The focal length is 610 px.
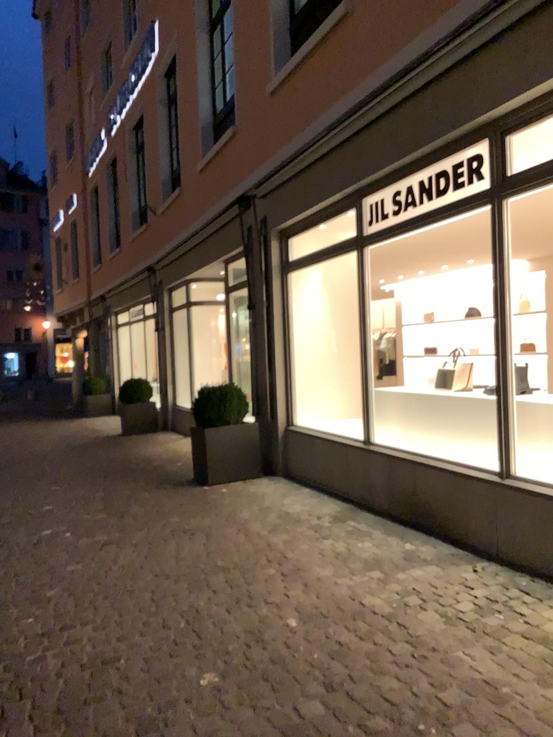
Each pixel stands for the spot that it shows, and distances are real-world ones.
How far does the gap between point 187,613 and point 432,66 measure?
3.41 meters

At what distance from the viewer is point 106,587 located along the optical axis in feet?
11.7

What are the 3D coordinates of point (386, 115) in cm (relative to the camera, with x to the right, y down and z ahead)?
(79, -175, 438)

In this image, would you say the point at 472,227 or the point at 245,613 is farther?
the point at 472,227

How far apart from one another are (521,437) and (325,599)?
1.50m

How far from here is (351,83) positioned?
4.75 metres

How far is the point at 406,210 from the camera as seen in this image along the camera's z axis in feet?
14.8

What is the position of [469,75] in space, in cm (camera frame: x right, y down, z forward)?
(112, -164, 353)

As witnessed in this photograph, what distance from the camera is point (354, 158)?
4.85 m

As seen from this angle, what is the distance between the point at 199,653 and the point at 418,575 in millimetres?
1329

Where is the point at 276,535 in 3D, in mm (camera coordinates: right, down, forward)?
(8, 1236, 4324)

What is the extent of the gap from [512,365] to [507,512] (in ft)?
2.81

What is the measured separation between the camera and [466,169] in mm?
3816

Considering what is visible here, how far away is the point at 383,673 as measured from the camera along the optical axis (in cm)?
242

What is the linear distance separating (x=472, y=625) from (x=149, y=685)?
143 cm

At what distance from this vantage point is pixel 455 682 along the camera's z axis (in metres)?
2.32

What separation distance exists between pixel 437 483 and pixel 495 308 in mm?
1297

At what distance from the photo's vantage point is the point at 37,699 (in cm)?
243

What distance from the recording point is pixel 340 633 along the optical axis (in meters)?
2.77
